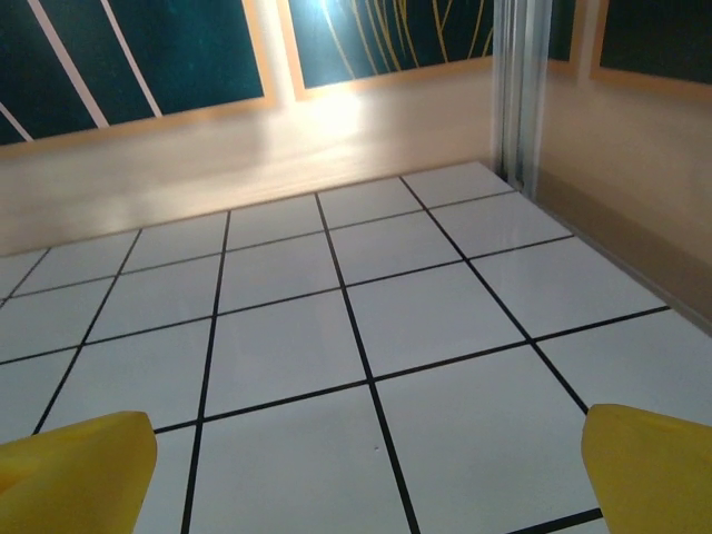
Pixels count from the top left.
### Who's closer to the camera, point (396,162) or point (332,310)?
point (332,310)

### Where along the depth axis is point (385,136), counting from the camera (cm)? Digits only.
49.7

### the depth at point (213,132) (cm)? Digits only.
46.1

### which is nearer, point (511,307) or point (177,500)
point (177,500)

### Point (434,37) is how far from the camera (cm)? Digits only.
45.7

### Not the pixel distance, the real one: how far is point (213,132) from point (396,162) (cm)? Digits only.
20.6

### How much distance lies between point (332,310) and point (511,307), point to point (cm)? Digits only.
12.4

